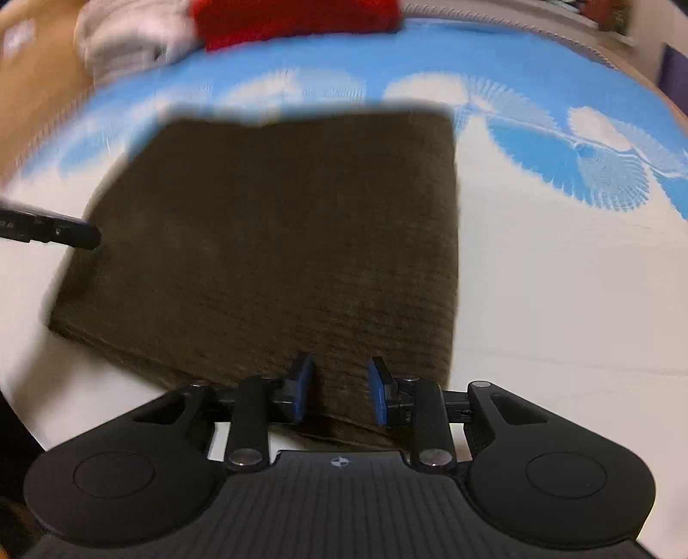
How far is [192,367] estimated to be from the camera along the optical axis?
0.158m

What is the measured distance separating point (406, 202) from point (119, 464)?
20.4 centimetres

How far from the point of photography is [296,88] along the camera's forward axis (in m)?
0.446

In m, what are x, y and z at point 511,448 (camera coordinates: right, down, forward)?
(0.036, 0.034, 0.057)

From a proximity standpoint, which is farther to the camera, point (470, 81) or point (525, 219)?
point (470, 81)

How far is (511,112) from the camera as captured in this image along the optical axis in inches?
14.54

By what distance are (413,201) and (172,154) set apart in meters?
0.221

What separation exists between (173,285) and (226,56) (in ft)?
2.544

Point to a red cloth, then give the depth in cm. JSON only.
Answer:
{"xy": [297, 16], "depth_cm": 58.6}

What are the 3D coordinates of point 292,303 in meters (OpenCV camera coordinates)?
(-0.026, 0.006, 0.166)

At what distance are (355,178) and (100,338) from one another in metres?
0.221

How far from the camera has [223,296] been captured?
6.82 inches

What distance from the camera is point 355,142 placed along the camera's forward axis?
0.227 metres

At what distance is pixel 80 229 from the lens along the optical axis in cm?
19.6

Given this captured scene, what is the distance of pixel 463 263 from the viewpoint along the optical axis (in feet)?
0.797

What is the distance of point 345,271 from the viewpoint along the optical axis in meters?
0.176

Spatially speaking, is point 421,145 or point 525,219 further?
point 525,219

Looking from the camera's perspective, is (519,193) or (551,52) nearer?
(519,193)
